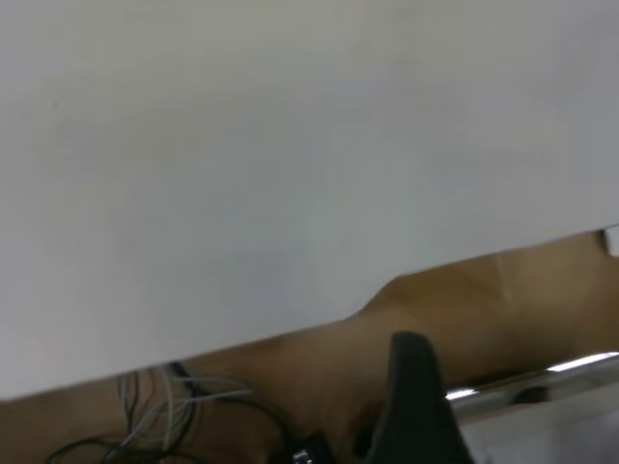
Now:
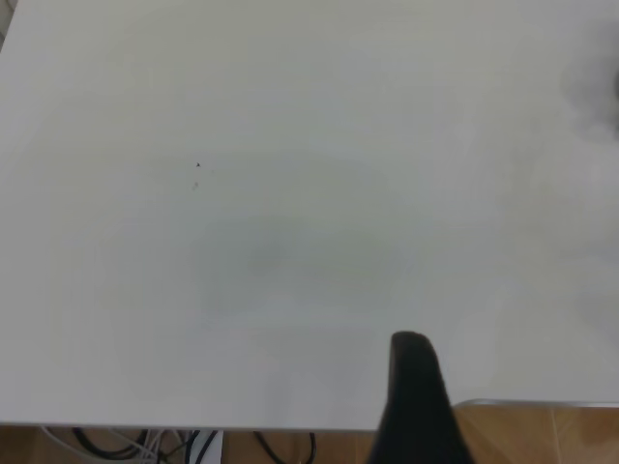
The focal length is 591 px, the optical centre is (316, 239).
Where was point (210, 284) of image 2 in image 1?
[120, 229]
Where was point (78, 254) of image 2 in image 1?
out of view
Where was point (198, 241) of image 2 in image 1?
[92, 185]
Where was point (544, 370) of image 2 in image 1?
[462, 231]
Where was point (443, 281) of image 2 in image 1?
[354, 167]
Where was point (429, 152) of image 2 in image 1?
[312, 24]
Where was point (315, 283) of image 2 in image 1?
[228, 201]
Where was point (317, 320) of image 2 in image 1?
[240, 238]
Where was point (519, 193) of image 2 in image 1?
[413, 52]
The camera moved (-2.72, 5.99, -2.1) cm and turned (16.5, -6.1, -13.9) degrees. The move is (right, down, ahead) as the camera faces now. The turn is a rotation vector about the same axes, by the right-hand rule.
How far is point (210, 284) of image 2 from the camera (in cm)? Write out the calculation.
Match in image 1: (120, 229)
Lens distortion: small
Without the rotation = (120, 229) rotated by (-16.5, 6.1, 13.9) degrees = (171, 359)
Shift in y = 359 − 284 = 75 px
Pixels from centre = 359 − 239 = 120 px
Depth = (focal length × move down − pixels from centre × move ahead) / shift = (591 × 5.99 − 120 × (-2.1)) / 75 = (3540.09 − (-252)) / 75 = 3792.09 / 75 = 50.6 cm
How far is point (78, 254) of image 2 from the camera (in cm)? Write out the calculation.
Match in image 1: out of view, so can't triangulate
Estimated depth ≈ 51.4 cm
